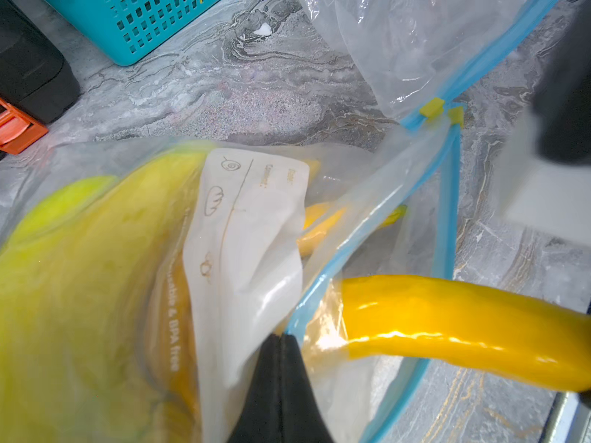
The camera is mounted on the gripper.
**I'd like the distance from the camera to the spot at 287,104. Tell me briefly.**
It's about 25.3 centimeters away.

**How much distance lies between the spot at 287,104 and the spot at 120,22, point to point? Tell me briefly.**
Around 17.1 centimeters.

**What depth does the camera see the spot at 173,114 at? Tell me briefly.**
The spot at 173,114 sits about 24.2 centimeters away.

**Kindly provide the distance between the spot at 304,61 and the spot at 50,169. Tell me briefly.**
Roughly 27.4 centimeters in a straight line.

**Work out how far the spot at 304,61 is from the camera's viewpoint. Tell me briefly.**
It's 27.0 centimeters away.

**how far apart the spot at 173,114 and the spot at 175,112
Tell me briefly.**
It comes to 0.3 centimeters.

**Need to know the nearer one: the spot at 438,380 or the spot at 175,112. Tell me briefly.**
It looks like the spot at 438,380 is nearer.

